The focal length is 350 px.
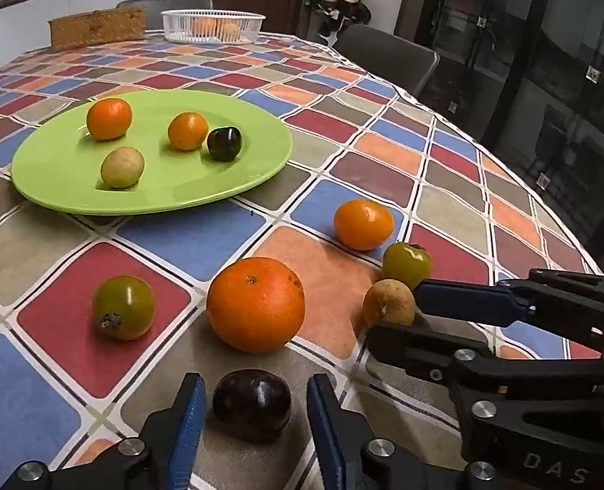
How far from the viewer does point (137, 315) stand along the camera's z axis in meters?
0.122

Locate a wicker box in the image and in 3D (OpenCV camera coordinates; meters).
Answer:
(97, 26), at (-0.475, -0.579, 0.635)

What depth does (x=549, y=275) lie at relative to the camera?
0.481 ft

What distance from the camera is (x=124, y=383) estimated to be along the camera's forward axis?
0.378ft

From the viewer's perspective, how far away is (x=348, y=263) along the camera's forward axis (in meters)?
0.198

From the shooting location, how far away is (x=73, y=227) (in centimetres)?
17.3

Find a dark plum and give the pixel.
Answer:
(252, 405)

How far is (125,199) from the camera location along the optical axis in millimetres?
176

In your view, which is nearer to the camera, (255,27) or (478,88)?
(255,27)

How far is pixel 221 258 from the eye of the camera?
17.8 cm

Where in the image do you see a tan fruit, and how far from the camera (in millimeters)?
(388, 302), 152 millimeters

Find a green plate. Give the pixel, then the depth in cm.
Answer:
(260, 172), 21.6 cm

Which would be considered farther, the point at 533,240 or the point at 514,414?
the point at 533,240

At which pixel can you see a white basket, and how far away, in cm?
[212, 26], 64.7 cm

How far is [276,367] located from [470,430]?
84 millimetres

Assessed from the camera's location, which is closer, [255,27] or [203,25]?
[203,25]

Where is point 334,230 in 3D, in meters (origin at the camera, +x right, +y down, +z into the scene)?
(0.021, -0.010, 0.219)

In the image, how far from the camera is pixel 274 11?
201.3cm

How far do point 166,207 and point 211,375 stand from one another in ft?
0.298

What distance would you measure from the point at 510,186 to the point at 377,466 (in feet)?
1.419

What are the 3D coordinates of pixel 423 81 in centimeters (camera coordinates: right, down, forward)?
(24.6, -32.9, 60.9)

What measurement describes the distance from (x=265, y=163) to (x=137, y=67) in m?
0.410
